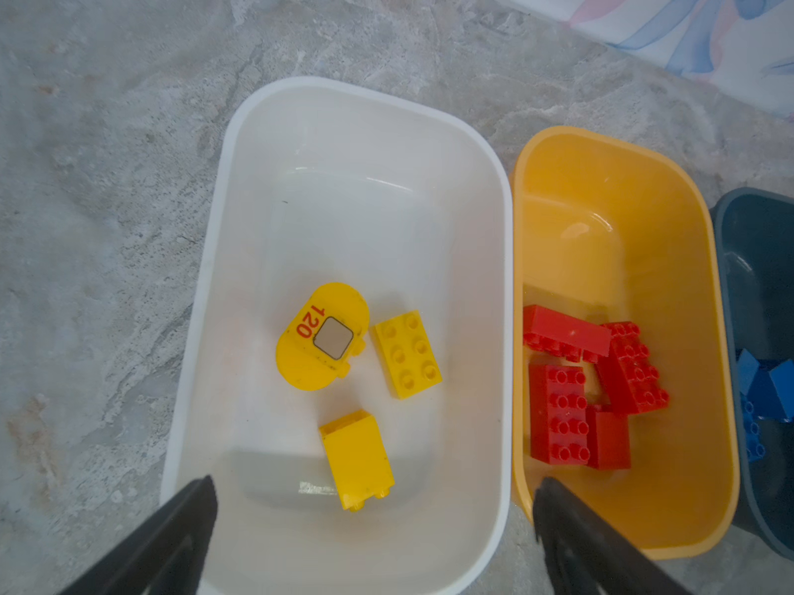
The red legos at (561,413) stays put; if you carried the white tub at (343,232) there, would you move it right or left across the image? right
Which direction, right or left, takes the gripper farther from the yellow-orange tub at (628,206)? left
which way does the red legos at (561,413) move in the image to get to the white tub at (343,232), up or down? up
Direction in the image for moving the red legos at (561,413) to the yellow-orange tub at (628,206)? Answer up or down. up
